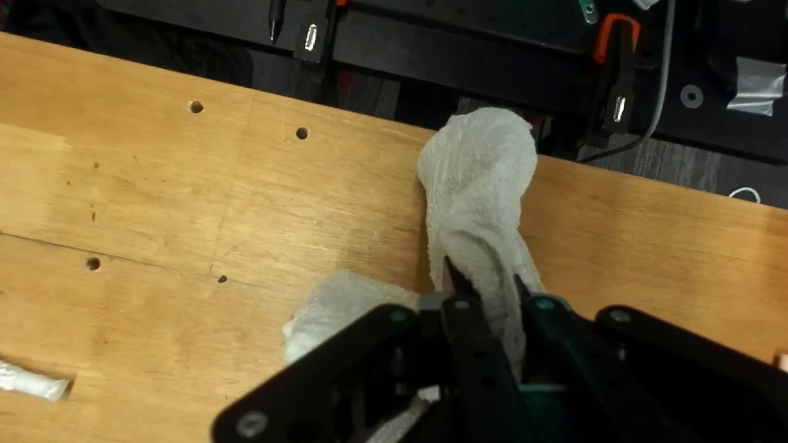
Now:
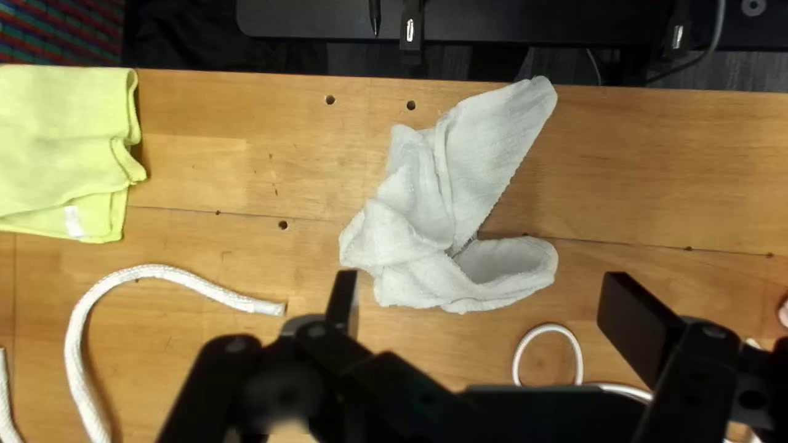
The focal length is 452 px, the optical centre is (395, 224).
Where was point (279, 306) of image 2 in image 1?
[56, 385]
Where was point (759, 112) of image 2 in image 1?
[695, 212]
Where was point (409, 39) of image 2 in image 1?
[307, 48]
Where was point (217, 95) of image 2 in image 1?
[37, 73]
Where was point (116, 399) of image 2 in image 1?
out of view
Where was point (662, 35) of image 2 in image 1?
[603, 104]
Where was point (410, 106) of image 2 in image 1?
[300, 134]
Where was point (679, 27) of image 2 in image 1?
[622, 99]
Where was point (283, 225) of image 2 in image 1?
[93, 264]
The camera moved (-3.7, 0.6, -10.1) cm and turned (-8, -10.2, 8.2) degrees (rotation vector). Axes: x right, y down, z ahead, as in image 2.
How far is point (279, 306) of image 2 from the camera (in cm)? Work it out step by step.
Same point in image 1: (56, 385)
Lens distortion: small
Without the rotation = (56, 385) rotated by (8, 10.2, -8.2) degrees = (196, 339)
Parallax in x = 196 − 279 = -83 px
Pixels from centre = 196 − 395 = -199 px
Depth = (focal length × move right − pixels from centre × move ahead) ÷ parallax = (452 × (-3.7) − (-199) × (-10.1)) ÷ (-83) = (-1672.4 − 2009.9) ÷ (-83) = -3682.3 ÷ (-83) = 44.4 cm
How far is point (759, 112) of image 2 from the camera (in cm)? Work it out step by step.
Same point in image 1: (695, 212)
Lens distortion: small
Without the rotation = (695, 212) rotated by (8, 10.2, -8.2) degrees = (826, 84)
Parallax in x = 826 − 759 = 67 px
Pixels from centre = 826 − 395 = 431 px
Depth = (focal length × move right − pixels from centre × move ahead) ÷ parallax = (452 × (-3.7) − 431 × (-10.1)) ÷ 67 = (-1672.4 − (-4353.1)) ÷ 67 = 2680.7 ÷ 67 = 40.0 cm
